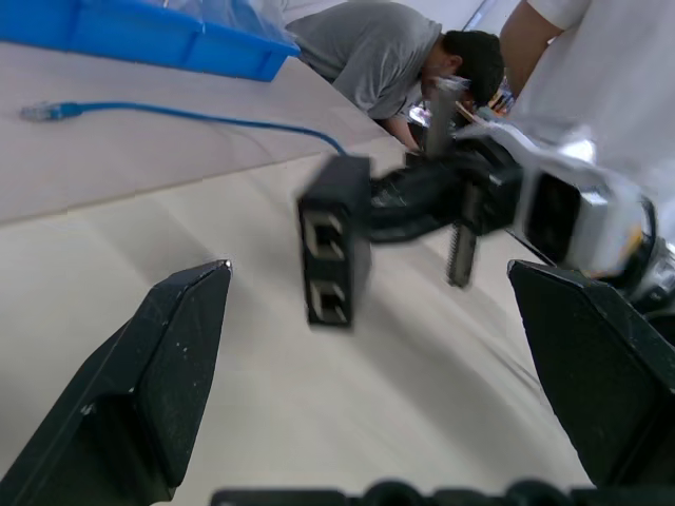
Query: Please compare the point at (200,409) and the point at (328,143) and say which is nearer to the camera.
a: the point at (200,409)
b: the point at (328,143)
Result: a: the point at (200,409)
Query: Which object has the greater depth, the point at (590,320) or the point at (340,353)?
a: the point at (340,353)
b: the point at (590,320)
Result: a: the point at (340,353)
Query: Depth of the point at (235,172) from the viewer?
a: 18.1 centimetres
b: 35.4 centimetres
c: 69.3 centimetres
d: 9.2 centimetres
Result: b: 35.4 centimetres
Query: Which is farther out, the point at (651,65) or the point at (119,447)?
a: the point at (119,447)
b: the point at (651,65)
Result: b: the point at (651,65)
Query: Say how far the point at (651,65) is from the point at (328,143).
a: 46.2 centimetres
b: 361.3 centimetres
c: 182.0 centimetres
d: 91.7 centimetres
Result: a: 46.2 centimetres
